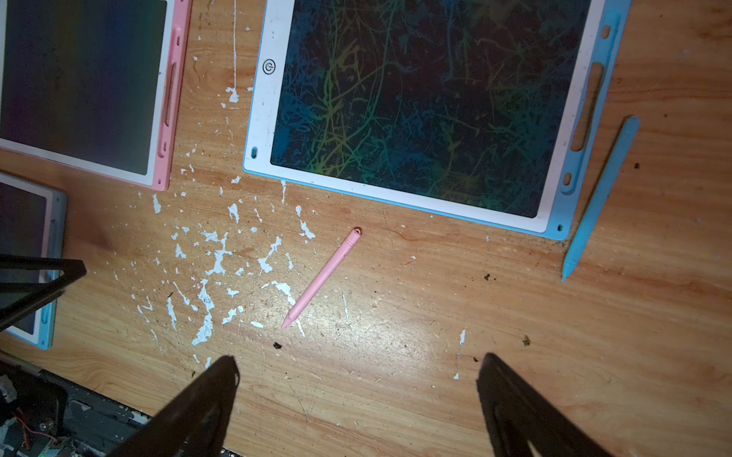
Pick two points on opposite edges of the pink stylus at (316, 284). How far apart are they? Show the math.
Actual span ≈ 12.1 cm
Edge pixels: (281, 329), (360, 229)
Span in the image = sqrt((360 - 281)^2 + (329 - 229)^2) = 127 px
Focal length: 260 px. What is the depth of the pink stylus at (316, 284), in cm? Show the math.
Depth = focal length * actual span / span in the image = 260 * 12.1 / 127 = 24.8 cm
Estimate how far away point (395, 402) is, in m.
0.231
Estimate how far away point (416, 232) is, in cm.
22.1
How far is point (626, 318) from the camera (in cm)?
19.1
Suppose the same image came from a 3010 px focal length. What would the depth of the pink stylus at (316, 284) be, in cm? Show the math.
Depth = focal length * actual span / span in the image = 3010 * 12.1 / 127 = 286.8 cm
